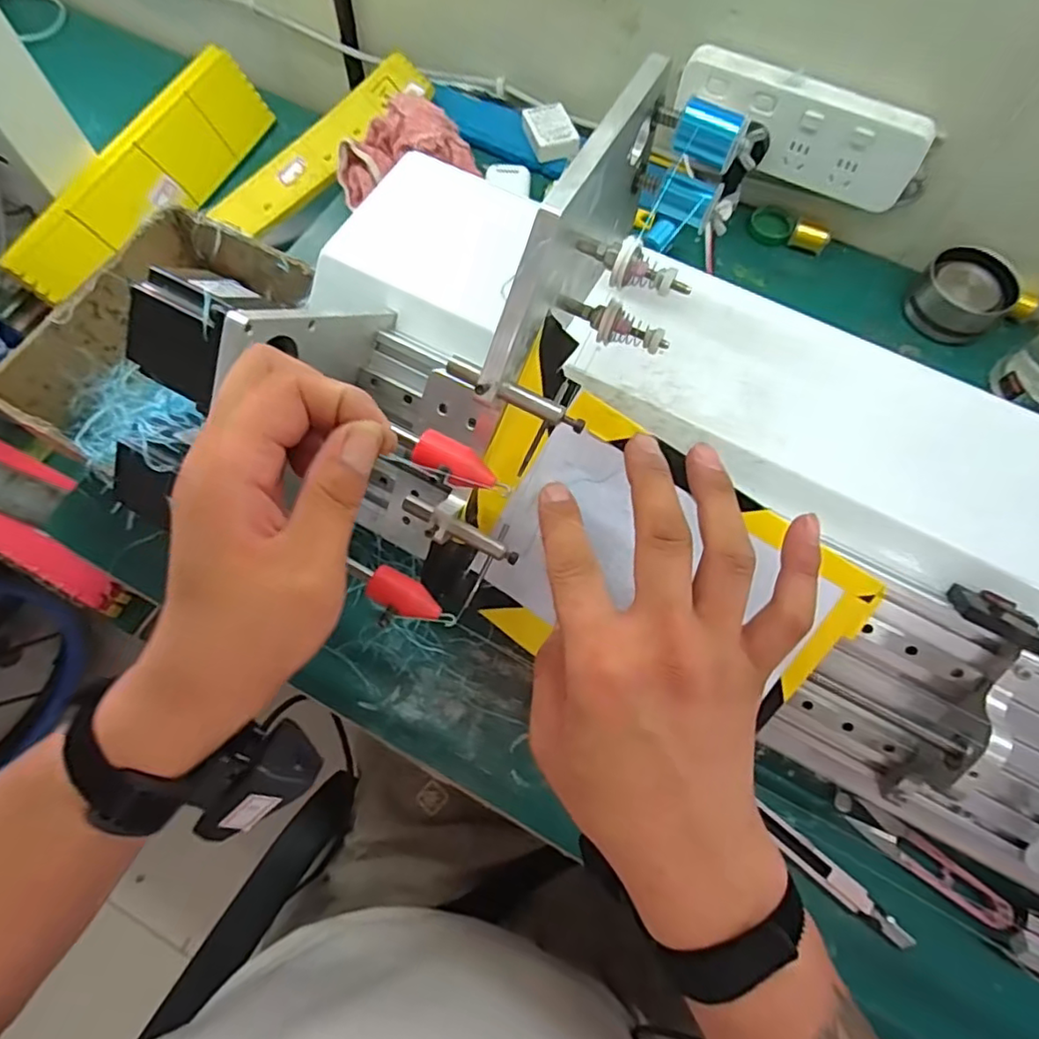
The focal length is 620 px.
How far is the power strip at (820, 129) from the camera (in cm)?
52.2
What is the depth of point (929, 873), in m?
0.39
